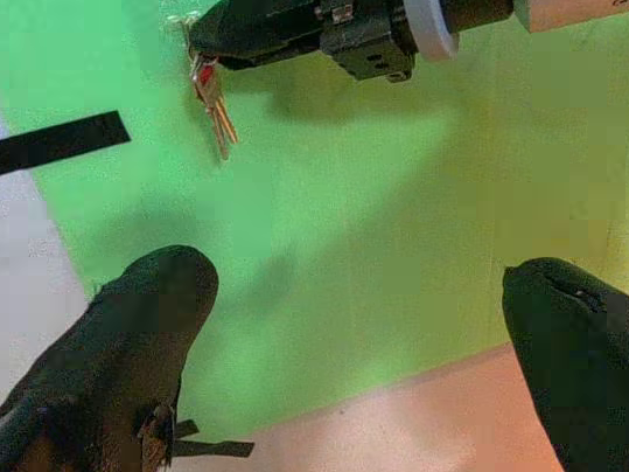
Estimate the distance from the camera to the point at column 203, row 451. A rough figure will do.
=> 356 mm
Find the depth of the keys at column 211, row 103. A rough figure will do.
=> 247 mm
The point at column 131, row 437 and the point at column 0, row 272: which one is nearer to the camera?
=> the point at column 131, row 437
Compute the depth of the point at column 491, row 451 in camera coordinates. A rough figure will do.
=> 481 mm
How much is the distance from the point at column 203, row 451 to the keys at column 211, row 103? A rough figure will do.
=> 256 mm
What is the depth value of the point at column 246, row 88? A rough figure will do.
=> 255 mm
what is distance of the point at column 617, row 263 to the camera
A rough figure will do.
=> 421 mm
